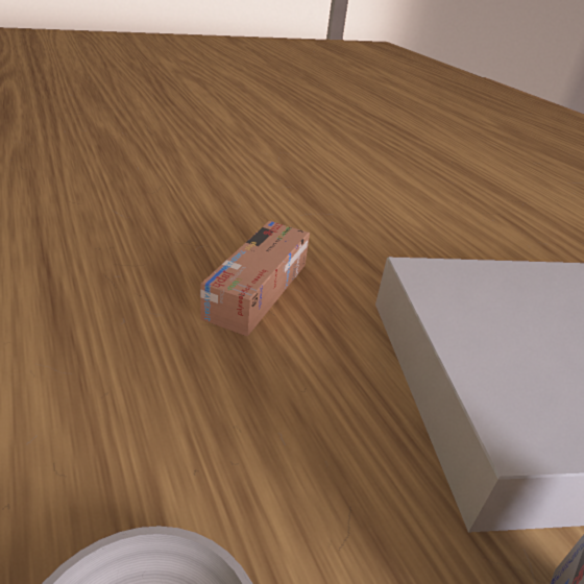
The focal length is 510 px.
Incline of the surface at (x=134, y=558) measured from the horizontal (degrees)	48
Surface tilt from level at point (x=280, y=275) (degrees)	89
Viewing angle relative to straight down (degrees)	55
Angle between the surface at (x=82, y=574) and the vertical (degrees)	35
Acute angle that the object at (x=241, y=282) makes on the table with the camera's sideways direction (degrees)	67
